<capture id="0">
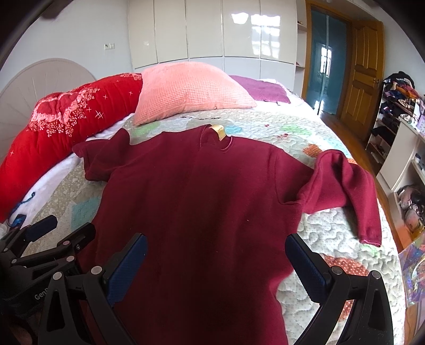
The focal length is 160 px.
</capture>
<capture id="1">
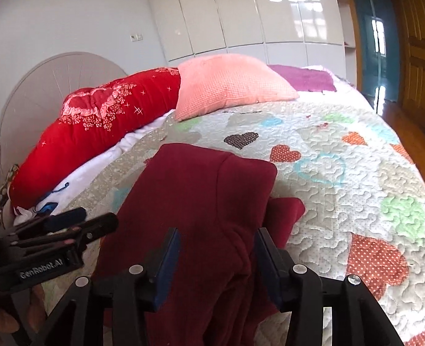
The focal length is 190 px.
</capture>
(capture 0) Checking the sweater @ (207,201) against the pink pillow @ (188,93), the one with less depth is the sweater.
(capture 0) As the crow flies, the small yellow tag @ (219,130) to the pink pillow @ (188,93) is 23.6 centimeters.
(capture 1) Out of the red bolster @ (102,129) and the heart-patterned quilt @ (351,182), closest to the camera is the heart-patterned quilt.
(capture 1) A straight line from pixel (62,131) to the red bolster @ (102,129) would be 13.8 centimeters long.
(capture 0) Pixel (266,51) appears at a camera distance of 130.2 centimeters.
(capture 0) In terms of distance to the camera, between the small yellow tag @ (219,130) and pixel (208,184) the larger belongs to the small yellow tag @ (219,130).
